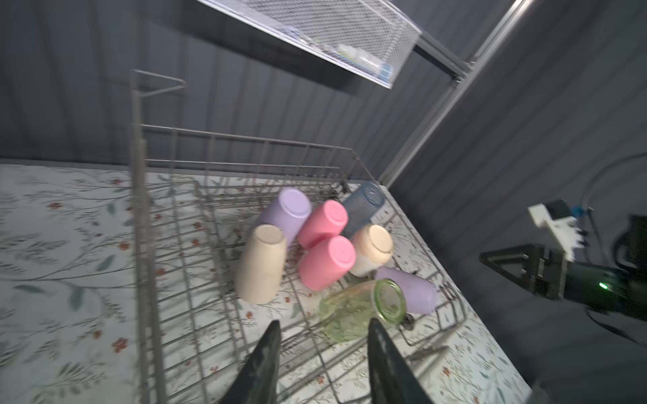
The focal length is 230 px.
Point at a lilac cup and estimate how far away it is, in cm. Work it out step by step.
Position in the image: (286, 213)
Edge pixels: (269, 205), (301, 226)
Apparent size = √((301 − 269)² + (226 − 205)²) = 38 px
Actual size ≈ 6.2 cm
Depth = focal length × actual size ÷ apparent size = 230 × 6.2 ÷ 38 = 37.5 cm
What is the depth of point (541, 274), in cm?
32.8
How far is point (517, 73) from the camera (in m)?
0.633
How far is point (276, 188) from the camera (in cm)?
65.0
